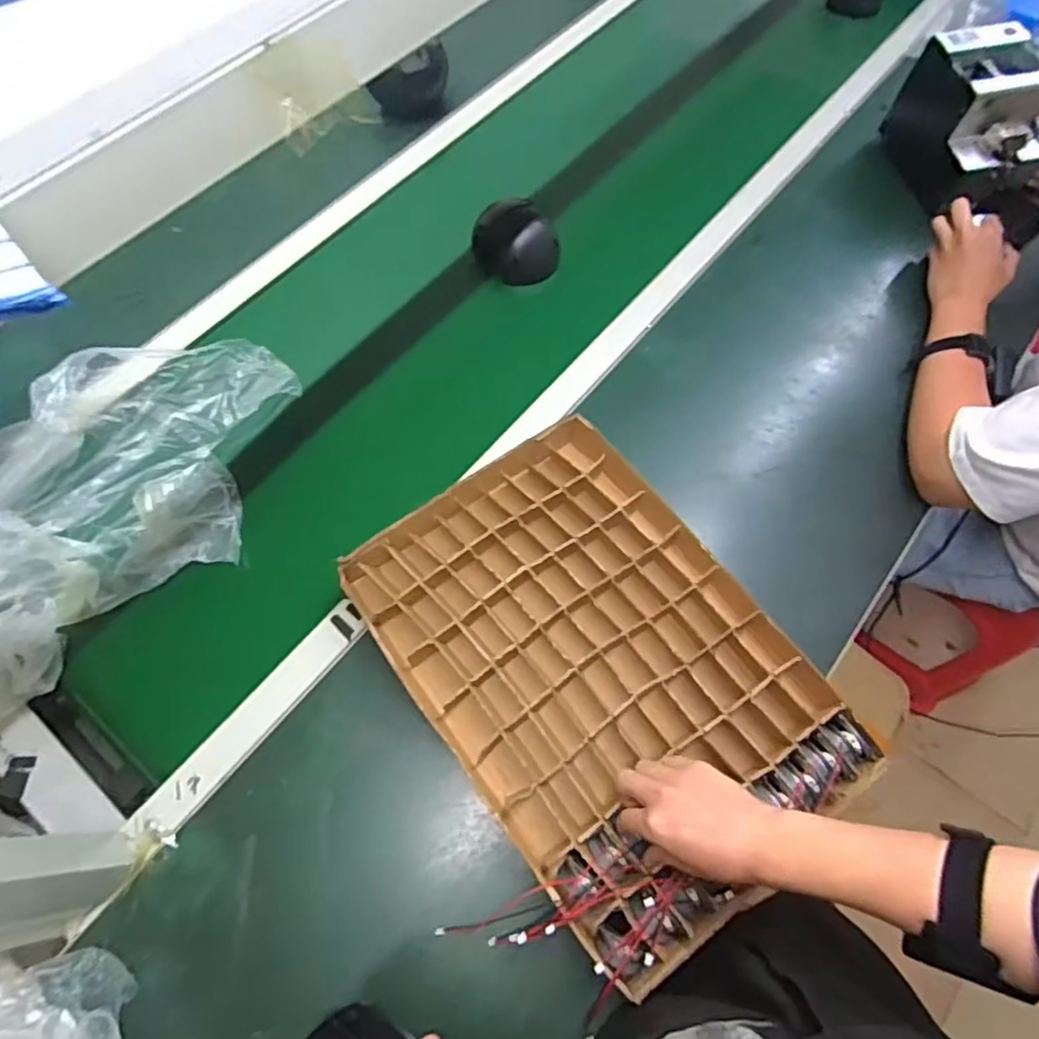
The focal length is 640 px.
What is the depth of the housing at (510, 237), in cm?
85.7
